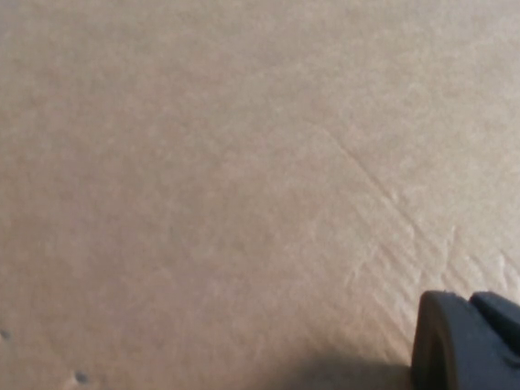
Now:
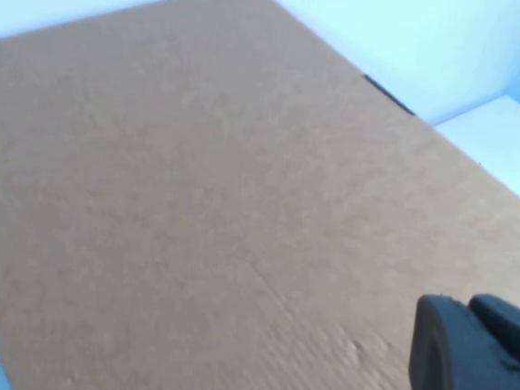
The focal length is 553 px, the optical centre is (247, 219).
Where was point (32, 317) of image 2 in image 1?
out of view
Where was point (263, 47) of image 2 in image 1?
out of view
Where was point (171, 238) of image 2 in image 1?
[191, 75]
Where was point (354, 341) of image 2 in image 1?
out of view
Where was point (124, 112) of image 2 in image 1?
out of view
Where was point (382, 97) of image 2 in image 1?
out of view
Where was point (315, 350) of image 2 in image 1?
[461, 291]
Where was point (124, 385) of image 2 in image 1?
[115, 348]
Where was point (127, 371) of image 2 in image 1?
[120, 318]
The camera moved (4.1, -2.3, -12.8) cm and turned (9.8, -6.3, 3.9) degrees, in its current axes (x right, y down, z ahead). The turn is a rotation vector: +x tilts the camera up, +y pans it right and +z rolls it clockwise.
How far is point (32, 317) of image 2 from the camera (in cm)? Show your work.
In image 1: out of view, so can't triangulate
Depth: about 26.2 cm
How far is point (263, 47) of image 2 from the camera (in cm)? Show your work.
In image 1: out of view, so can't triangulate
Depth: about 42.4 cm
